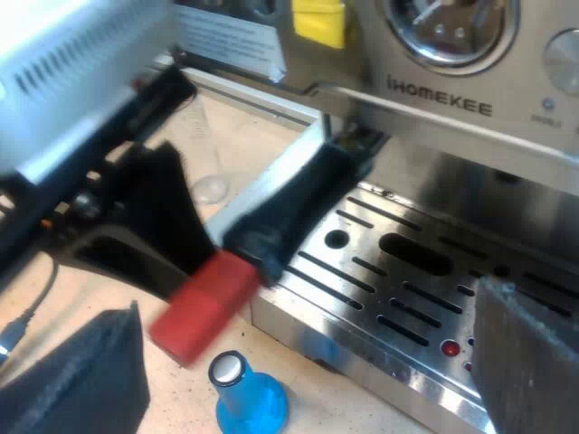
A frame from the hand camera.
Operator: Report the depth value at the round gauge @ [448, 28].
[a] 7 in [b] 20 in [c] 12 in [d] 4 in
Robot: a
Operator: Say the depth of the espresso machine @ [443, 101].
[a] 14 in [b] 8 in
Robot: b
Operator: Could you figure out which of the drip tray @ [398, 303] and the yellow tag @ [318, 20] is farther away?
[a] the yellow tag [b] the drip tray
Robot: b
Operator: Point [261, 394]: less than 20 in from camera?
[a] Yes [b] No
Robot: a
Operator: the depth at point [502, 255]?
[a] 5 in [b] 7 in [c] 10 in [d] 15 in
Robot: d
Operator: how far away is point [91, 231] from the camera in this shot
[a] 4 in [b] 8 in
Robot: b
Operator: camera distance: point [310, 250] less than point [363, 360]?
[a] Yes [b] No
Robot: b
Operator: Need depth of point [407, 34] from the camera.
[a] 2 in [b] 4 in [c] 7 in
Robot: c
